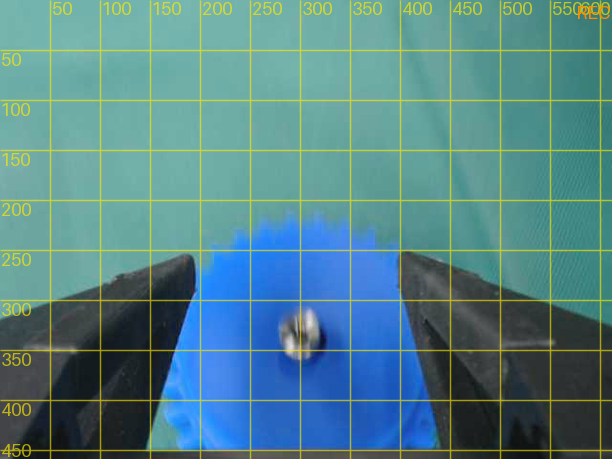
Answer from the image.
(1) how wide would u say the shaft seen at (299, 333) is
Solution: about 11mm
